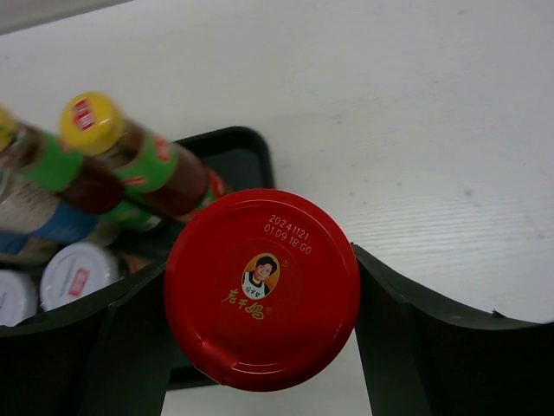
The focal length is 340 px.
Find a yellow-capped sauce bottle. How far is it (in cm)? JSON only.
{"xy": [158, 171], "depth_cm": 22.0}
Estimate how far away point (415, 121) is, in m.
0.341
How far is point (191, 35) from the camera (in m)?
0.431
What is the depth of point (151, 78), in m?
0.425
